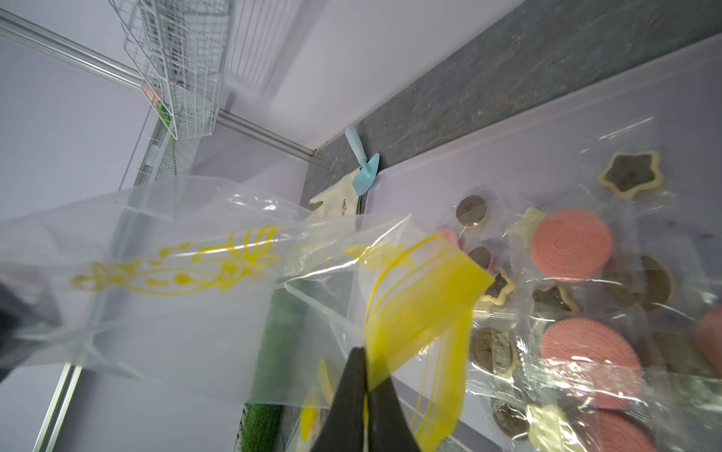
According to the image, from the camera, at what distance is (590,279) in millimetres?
172

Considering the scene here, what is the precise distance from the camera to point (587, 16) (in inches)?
8.66

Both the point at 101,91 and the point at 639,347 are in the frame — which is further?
the point at 101,91

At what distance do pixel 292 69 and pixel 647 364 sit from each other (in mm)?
583

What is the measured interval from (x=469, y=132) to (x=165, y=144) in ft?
1.93

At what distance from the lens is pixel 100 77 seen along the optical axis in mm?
605

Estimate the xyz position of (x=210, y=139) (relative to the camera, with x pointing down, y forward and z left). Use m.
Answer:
(-0.210, 0.715, 0.431)

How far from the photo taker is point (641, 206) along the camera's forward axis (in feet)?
0.54

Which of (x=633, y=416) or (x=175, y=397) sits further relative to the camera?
(x=175, y=397)

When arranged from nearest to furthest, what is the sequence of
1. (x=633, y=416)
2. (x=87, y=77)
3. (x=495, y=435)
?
(x=633, y=416)
(x=495, y=435)
(x=87, y=77)

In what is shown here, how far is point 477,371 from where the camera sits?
0.729ft

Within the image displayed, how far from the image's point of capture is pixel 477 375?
222 millimetres

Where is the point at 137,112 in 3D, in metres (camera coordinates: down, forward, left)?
(-0.250, 0.633, 0.564)

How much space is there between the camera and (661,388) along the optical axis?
0.13m

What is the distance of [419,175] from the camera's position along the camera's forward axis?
338 millimetres

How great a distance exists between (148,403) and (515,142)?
0.88 m

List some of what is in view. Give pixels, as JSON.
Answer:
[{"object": "clear ziploc bag", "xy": [187, 273]}]

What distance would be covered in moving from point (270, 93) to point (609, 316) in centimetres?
65.5
